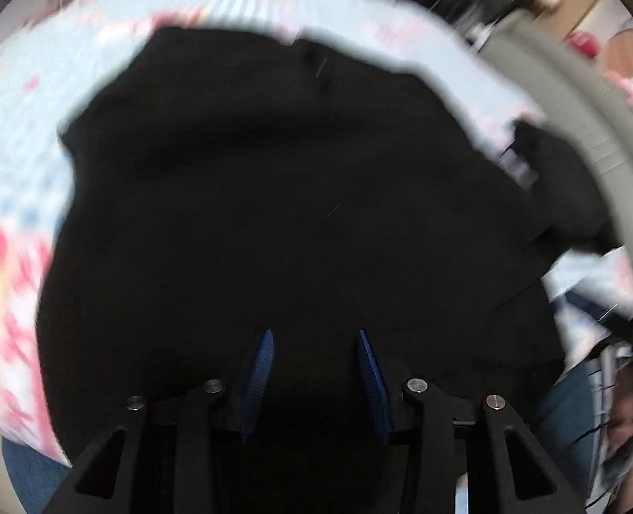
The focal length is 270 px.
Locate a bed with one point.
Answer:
(9, 150)

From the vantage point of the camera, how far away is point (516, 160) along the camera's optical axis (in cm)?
41.8

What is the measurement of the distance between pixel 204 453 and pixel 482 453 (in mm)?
71

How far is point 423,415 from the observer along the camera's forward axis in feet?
0.200

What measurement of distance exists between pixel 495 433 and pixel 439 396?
0.022m

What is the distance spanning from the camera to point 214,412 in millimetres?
64

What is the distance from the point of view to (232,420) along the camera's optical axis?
6.3 centimetres

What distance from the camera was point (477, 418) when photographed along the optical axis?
0.200ft

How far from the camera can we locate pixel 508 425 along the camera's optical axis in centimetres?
5.2

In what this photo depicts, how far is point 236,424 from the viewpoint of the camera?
62 millimetres

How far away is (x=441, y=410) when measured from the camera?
0.062m

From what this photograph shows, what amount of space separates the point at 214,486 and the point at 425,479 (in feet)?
0.145

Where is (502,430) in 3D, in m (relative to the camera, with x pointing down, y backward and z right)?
(0.048, -0.050, 0.052)

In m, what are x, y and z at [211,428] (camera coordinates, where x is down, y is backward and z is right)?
(0.044, -0.056, -0.027)
